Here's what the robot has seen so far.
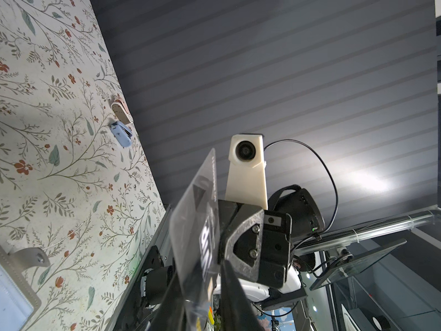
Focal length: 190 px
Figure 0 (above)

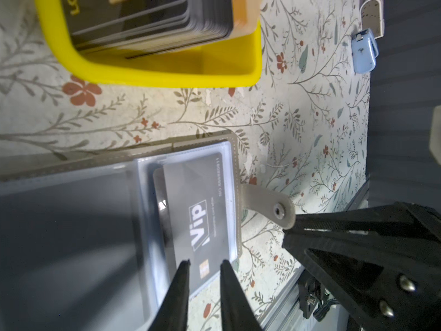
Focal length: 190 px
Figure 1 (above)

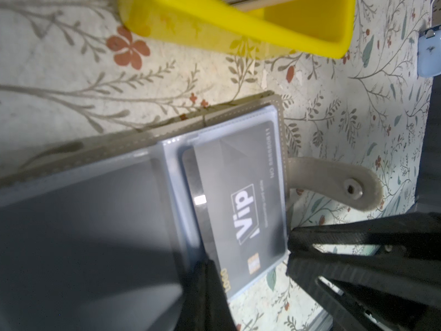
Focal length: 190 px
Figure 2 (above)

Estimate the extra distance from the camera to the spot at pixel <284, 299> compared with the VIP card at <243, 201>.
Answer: Roughly 6.5 cm farther from the camera.
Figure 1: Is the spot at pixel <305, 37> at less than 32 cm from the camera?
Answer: yep
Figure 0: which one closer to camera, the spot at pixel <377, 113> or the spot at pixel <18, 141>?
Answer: The spot at pixel <18, 141> is closest.
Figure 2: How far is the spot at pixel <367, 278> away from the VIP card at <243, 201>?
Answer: Just about 6.5 cm.
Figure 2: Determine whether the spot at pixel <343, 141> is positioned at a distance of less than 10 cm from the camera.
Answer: nope
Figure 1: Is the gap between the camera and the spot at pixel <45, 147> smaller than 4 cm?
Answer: nope
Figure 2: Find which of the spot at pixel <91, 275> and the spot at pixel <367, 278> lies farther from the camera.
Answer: The spot at pixel <367, 278> lies farther out.
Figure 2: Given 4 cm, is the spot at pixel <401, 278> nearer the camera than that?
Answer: nope
